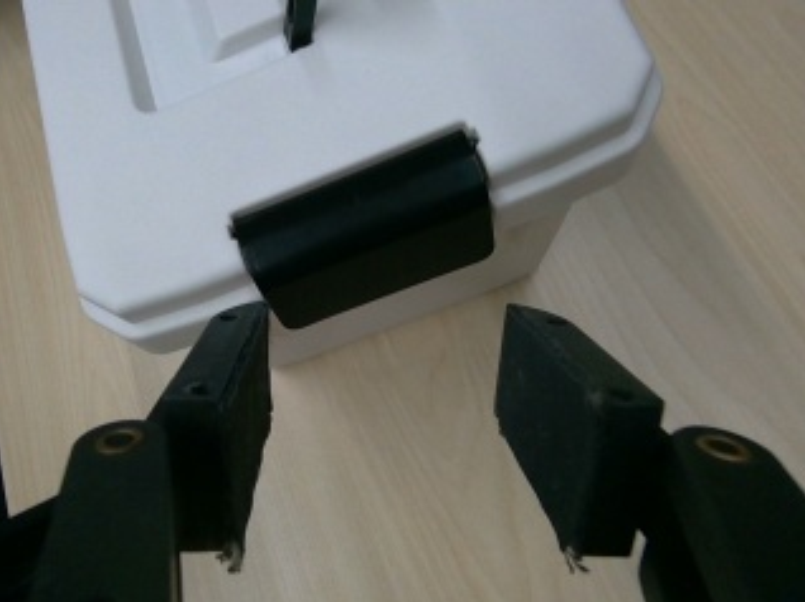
1. Compared with 2 cm, is the black latch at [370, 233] narrower?
No.
2. Is the white storage box at [213, 130] to the left or right of the black latch in the image?
left
3. Picture-wise, does getting the black latch to the white storage box at [213, 130] require moving it down or up?
up
